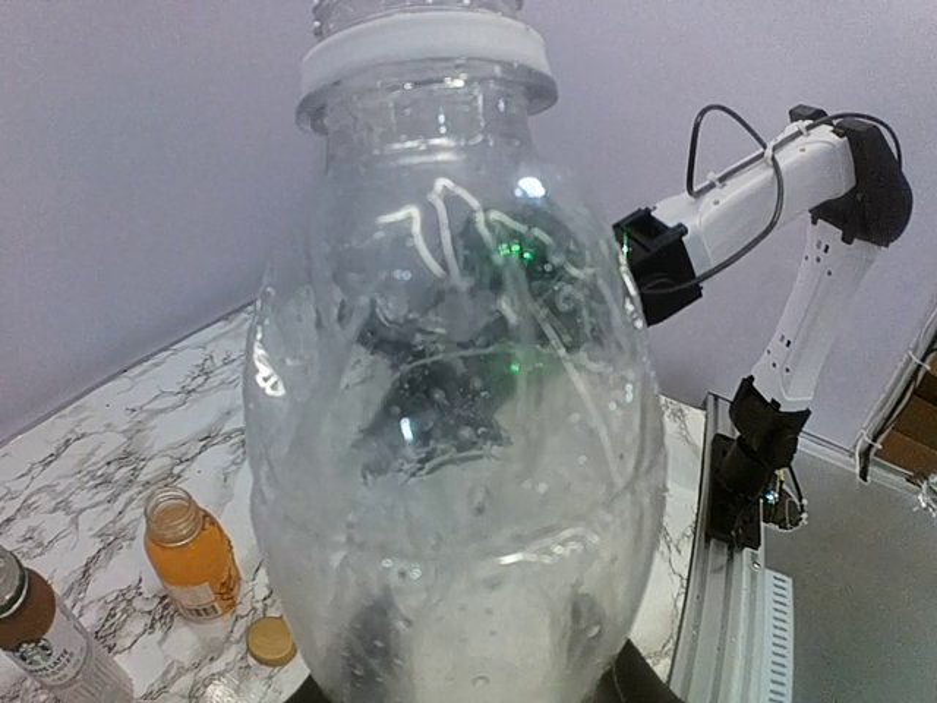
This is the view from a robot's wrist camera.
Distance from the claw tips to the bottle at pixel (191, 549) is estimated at 27.3 cm.
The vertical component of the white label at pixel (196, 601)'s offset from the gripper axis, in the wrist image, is 19.0 cm down.
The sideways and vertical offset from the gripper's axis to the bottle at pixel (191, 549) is 19.1 cm to the left and 14.1 cm down.
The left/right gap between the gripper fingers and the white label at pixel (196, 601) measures 20.3 cm to the left.
